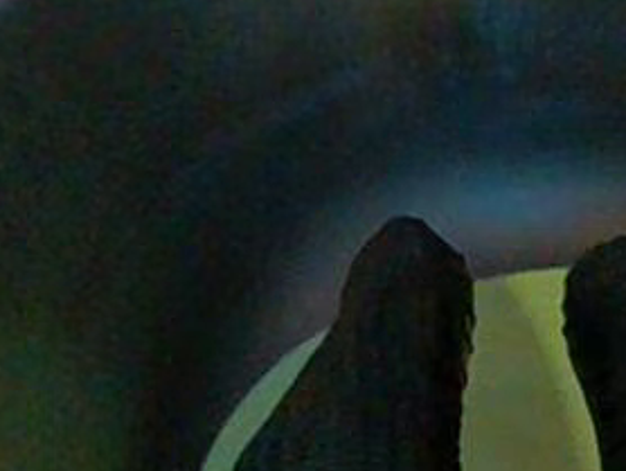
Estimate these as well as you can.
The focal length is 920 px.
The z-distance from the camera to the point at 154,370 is 24.8 cm.
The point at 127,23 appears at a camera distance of 24.1 cm.
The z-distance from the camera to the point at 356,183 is 31.7 cm.
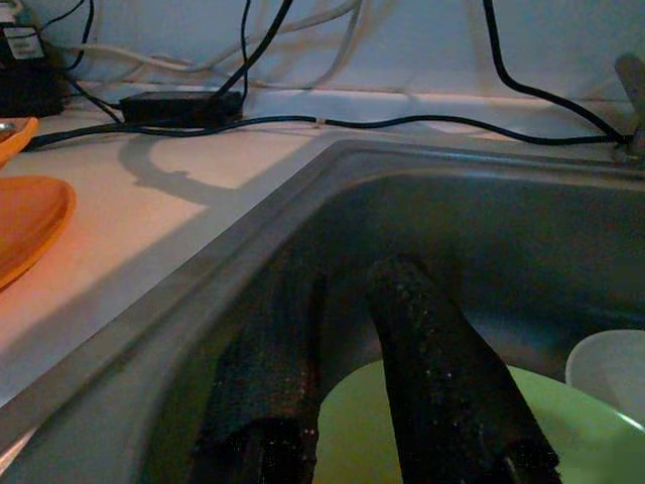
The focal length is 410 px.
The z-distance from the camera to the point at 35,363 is 15.2 cm.
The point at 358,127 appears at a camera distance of 41.9 cm.
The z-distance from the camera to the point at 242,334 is 6.9 cm.
